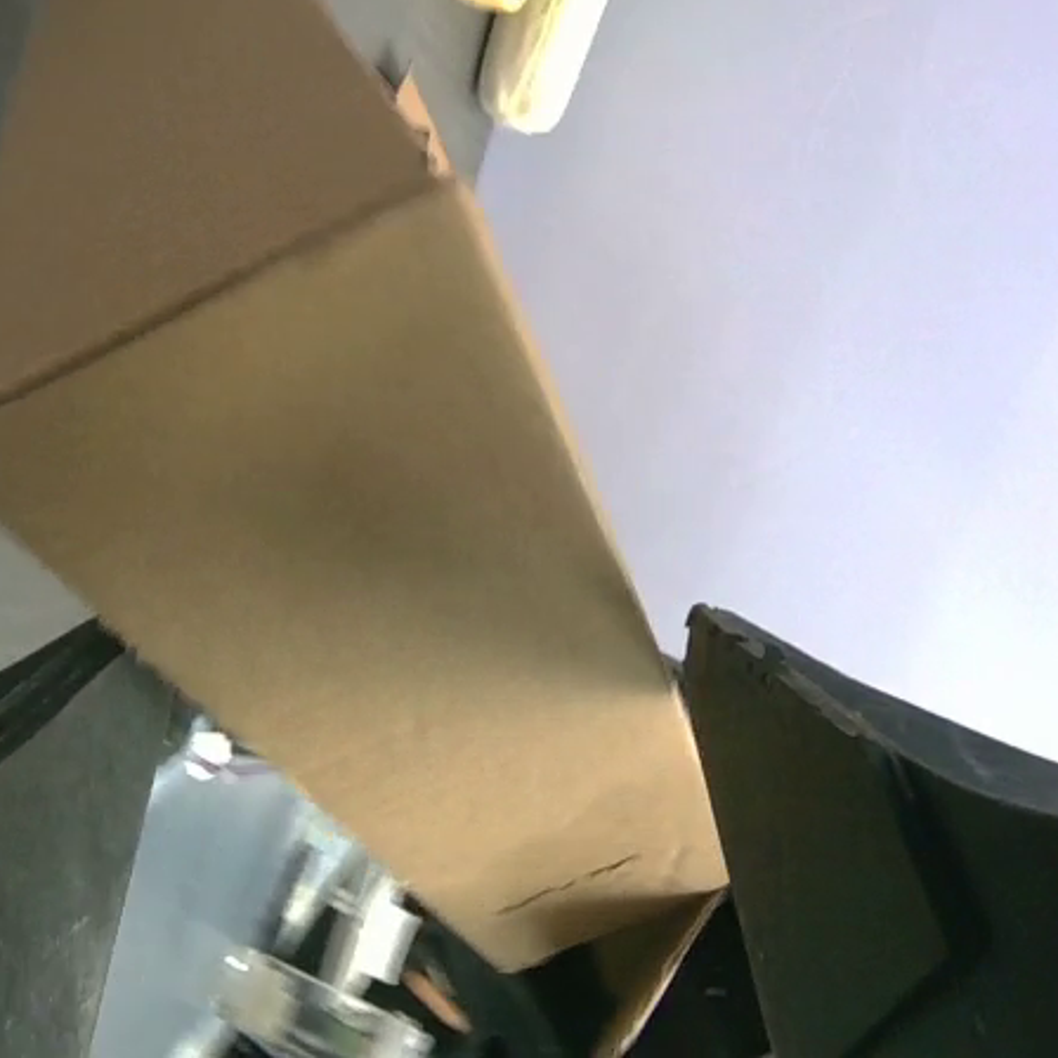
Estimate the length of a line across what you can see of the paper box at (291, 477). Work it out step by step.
Physical span ≈ 5.8 cm
Edges: (58, 575), (542, 373)
Apparent span = √((542 − 58)² + (575 − 373)²) = 524 px
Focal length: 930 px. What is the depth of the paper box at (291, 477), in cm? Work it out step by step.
Distance from the camera = focal length × physical span ÷ apparent span = 930 × 5.8 ÷ 524 = 10.3 cm
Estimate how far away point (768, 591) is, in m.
0.846
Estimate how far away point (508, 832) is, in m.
0.168
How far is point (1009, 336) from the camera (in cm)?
76.1
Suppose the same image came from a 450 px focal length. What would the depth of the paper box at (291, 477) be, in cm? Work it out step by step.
Distance from the camera = focal length × physical span ÷ apparent span = 450 × 5.8 ÷ 524 = 5.0 cm
